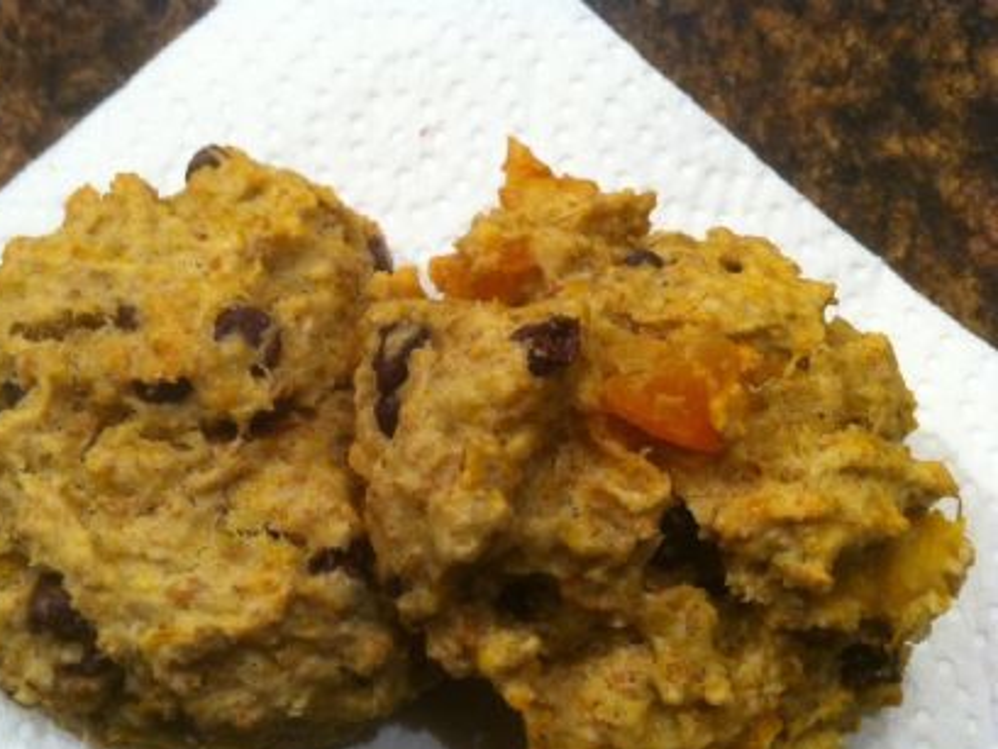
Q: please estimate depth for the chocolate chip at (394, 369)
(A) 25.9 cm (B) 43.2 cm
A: A
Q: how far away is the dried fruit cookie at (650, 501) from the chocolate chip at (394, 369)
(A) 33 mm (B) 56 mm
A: A
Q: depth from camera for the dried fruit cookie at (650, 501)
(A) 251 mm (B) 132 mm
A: A
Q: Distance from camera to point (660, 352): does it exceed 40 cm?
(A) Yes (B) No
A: B
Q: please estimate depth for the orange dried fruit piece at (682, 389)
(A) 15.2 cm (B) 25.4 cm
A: B
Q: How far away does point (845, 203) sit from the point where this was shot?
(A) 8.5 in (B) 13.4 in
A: B
